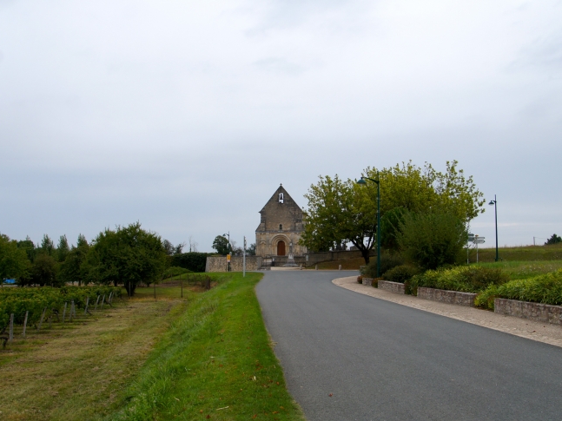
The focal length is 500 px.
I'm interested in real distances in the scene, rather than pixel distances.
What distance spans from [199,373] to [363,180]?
20.8 metres

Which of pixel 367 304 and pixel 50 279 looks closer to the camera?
pixel 367 304

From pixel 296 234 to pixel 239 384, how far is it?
66641 millimetres

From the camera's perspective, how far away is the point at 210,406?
6.51 m

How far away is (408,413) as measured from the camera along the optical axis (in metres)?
5.76

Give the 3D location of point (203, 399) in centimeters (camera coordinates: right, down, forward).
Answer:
(-107, 262, 691)

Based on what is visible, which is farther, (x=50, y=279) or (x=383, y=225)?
(x=50, y=279)

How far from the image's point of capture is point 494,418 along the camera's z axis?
5465mm

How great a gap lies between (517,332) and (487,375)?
4.46 meters

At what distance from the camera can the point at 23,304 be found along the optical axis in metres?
19.6

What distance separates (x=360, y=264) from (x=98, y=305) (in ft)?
111

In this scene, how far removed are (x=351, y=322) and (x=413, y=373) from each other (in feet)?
19.3

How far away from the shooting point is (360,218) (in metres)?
55.6

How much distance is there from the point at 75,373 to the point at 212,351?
497 centimetres

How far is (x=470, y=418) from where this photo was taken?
5503 mm

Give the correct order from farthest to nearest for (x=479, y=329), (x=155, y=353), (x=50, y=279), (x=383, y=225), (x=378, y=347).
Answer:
(x=50, y=279)
(x=383, y=225)
(x=155, y=353)
(x=479, y=329)
(x=378, y=347)

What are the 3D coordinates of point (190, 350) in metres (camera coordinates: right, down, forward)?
(-2.14, 3.32, 11.85)

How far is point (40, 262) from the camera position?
193 ft

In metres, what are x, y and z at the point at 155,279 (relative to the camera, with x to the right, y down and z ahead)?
(-10.55, 5.83, 41.94)

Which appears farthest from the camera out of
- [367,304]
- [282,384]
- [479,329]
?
[367,304]

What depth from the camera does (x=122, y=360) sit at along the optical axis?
14.7 meters

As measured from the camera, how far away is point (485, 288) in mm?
17325
